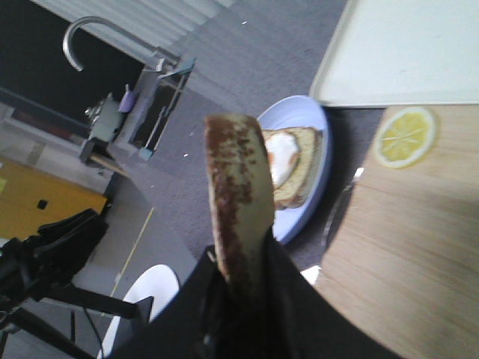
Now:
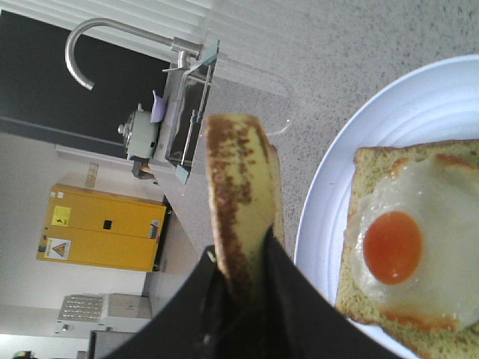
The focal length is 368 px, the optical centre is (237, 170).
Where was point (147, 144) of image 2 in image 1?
[111, 129]
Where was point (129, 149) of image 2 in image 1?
[93, 130]
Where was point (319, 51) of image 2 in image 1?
[255, 85]
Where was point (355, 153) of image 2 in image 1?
hidden
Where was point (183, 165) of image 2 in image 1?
[147, 148]
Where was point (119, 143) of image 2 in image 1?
[82, 124]
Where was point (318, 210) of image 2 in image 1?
hidden
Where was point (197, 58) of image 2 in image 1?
[173, 67]
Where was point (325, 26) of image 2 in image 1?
[261, 72]
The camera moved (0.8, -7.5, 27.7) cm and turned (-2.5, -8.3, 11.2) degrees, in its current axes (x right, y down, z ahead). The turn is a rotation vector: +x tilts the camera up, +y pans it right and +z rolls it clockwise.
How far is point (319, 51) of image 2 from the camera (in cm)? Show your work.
Match in image 1: (255, 85)
Lens distortion: small
Without the rotation = (255, 85) rotated by (2.5, 8.3, -11.2) degrees = (290, 59)
Parallax in x = 290 - 319 = -29 px
Pixels from centre = 290 - 237 = 53 px
Depth = (focal length × move right - pixels from centre × move ahead) / parallax = (368 × 0.8 - 53 × 27.7) / (-29) = (294.4 - 1468.1) / (-29) = -1173.7 / (-29) = 40.5 cm
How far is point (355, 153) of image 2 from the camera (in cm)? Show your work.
Match in image 1: hidden, so can't triangulate
Estimated depth ≈ 27.1 cm
